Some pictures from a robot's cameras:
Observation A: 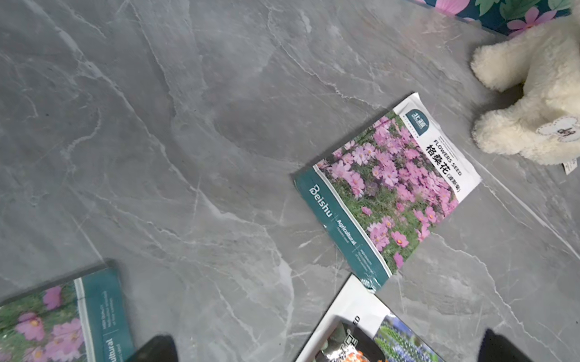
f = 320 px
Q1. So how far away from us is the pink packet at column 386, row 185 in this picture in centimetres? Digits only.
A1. 29.2

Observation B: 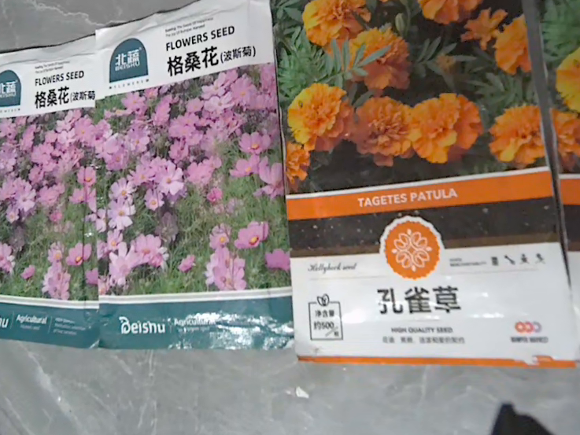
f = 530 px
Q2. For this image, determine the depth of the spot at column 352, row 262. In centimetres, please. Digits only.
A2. 24.6

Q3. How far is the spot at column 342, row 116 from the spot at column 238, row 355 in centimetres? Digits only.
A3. 12.0

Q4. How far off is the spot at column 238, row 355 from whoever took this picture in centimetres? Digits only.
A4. 26.8

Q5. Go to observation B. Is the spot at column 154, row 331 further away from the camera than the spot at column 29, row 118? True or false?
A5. false

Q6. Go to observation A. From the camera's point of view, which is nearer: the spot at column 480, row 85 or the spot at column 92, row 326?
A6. spot at column 92, row 326

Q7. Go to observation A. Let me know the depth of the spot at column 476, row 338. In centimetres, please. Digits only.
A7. 27.3

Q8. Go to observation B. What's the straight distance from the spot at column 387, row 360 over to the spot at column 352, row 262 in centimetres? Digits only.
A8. 4.0

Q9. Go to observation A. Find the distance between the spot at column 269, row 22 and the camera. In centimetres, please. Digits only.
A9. 32.1

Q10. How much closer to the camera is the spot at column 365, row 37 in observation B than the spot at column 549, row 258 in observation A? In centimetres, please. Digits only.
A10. 6.6

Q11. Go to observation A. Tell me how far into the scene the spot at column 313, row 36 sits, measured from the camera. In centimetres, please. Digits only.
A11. 32.8

